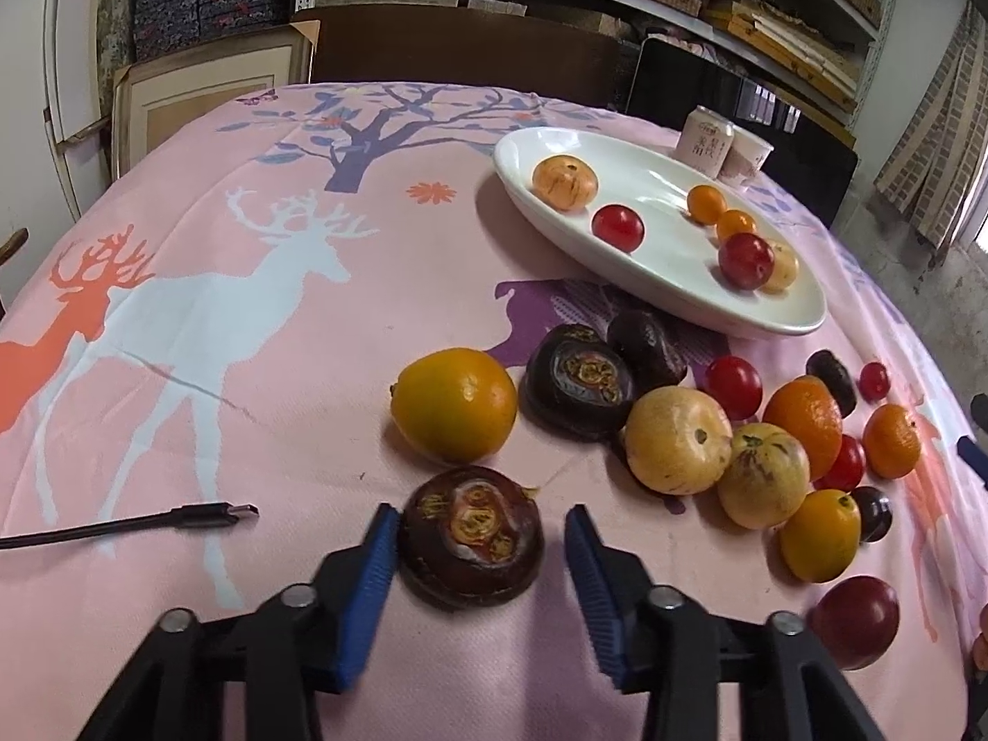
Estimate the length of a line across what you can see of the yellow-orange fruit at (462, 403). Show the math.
Real size ≈ 3.8 cm
Edge pixels: (398, 429), (513, 383)
Size in the image = √((513 - 398)² + (429 - 383)²) = 124 px
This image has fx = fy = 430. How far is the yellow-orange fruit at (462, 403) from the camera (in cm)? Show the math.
Distance from the camera = focal length · real size / size in the image = 430 · 3.8 / 124 = 13.2 cm
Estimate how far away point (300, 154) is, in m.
0.279
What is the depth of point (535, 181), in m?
0.243
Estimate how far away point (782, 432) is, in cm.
13.1
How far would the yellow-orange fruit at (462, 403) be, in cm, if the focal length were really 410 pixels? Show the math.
Distance from the camera = focal length · real size / size in the image = 410 · 3.8 / 124 = 12.6 cm
